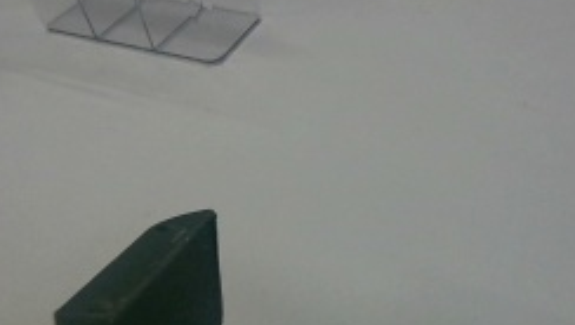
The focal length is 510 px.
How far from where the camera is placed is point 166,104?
0.935 ft

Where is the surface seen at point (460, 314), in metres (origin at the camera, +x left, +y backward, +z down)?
(-0.063, -0.176, 0.055)

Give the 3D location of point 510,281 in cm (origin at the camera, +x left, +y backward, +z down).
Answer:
(-8.5, -18.3, 4.5)

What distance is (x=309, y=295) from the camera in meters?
0.190

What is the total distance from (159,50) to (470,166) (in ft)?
0.639

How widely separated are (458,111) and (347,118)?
57mm

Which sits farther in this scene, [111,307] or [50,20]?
[50,20]

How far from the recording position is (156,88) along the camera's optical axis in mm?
297

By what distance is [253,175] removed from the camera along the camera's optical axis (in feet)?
0.788

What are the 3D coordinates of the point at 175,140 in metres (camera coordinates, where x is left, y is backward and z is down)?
(0.053, -0.263, -0.010)

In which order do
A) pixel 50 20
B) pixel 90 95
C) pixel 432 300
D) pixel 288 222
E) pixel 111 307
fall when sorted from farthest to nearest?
pixel 50 20 > pixel 90 95 > pixel 288 222 > pixel 432 300 > pixel 111 307

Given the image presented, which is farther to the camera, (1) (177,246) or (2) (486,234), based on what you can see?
(2) (486,234)

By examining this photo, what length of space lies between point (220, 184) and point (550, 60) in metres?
0.198

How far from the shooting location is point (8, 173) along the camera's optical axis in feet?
0.847

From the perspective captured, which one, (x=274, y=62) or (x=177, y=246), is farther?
(x=274, y=62)

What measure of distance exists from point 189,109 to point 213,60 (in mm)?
45

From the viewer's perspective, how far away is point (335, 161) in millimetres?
241

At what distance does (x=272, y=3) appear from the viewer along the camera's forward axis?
0.355 m

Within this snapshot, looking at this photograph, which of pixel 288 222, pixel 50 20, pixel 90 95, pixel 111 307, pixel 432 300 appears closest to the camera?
pixel 111 307

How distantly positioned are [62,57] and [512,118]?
259 millimetres

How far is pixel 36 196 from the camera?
0.245m

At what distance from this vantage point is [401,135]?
0.249 meters

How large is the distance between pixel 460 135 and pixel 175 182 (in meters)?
0.137
